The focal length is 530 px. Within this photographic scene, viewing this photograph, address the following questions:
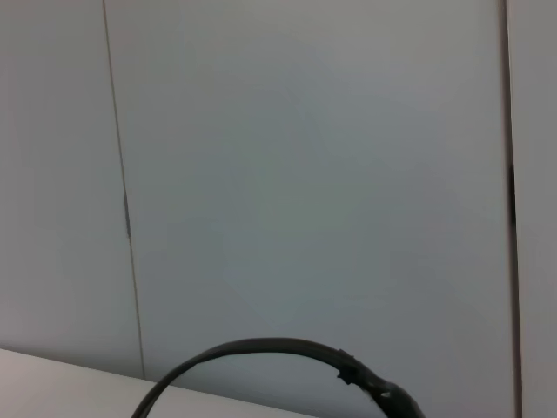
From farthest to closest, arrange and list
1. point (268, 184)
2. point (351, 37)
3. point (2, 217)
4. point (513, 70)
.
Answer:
point (2, 217) > point (268, 184) > point (351, 37) > point (513, 70)

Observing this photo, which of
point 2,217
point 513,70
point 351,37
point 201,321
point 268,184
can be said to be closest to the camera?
point 513,70

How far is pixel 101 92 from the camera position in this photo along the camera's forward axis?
0.55 metres

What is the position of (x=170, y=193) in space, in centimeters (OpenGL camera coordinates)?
(-11.4, 1.6, -52.5)

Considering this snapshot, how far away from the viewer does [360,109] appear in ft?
1.35

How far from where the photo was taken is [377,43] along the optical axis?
39.8 cm

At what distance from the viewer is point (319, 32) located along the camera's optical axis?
1.377ft

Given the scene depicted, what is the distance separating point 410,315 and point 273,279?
4.96 inches

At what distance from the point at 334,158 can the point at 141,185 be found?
0.22m

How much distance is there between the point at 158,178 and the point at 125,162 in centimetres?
4.7

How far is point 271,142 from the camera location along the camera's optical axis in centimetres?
45.8

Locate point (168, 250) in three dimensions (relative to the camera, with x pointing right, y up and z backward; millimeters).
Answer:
(-118, -41, -537)

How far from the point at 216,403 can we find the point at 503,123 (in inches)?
13.92

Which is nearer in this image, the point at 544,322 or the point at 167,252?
the point at 544,322

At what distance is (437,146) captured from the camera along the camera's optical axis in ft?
1.27

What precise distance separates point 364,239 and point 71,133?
1.157 feet

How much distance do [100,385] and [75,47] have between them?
0.36 m

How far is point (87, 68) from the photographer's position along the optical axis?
55.6cm

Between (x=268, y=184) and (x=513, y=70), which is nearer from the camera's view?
(x=513, y=70)

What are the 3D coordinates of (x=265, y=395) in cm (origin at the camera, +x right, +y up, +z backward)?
(-1.8, -17.6, -50.2)

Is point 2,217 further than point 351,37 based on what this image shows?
Yes

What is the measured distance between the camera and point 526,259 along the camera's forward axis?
369mm

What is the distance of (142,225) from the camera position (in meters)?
0.55
